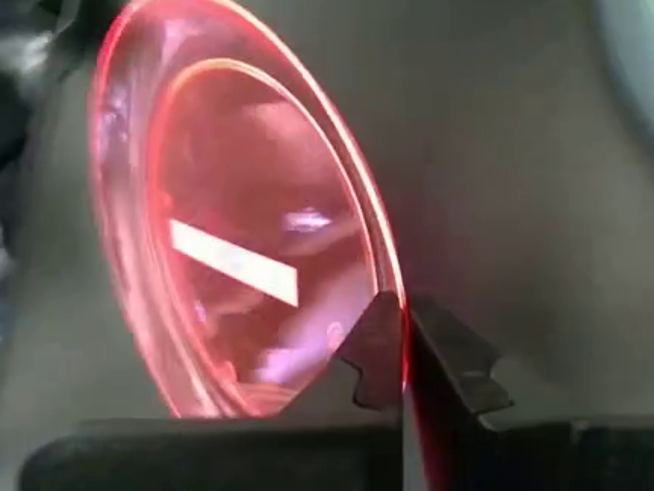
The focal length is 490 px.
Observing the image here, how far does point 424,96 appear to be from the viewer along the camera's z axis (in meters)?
0.21

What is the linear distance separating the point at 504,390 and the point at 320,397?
2.4 cm

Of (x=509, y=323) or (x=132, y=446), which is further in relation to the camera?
(x=509, y=323)

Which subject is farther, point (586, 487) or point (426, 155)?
point (426, 155)

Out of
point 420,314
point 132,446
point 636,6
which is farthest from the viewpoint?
point 636,6

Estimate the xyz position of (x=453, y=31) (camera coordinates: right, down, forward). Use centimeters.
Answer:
(5.4, -9.1, 20.4)

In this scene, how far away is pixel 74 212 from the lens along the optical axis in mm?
289

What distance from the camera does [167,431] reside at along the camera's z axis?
0.118 ft

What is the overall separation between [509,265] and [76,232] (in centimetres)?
23.7

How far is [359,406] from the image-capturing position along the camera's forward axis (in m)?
0.06

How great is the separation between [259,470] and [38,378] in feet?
1.02

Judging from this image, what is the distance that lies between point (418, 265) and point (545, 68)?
0.09m

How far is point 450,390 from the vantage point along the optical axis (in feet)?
0.22

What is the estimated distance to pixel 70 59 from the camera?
0.974 ft

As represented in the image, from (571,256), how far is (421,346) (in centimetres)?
12.4

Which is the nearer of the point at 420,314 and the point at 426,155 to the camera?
the point at 420,314

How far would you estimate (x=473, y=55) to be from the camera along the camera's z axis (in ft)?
0.65

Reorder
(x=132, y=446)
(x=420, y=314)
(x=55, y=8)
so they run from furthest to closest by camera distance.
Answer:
(x=55, y=8), (x=420, y=314), (x=132, y=446)

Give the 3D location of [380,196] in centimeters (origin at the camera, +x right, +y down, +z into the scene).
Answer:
(2.4, -2.1, 21.3)

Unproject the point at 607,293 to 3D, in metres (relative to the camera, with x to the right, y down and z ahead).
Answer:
(0.103, 0.018, 0.174)

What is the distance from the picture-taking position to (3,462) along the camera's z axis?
301mm

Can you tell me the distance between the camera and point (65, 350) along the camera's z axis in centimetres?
28.6
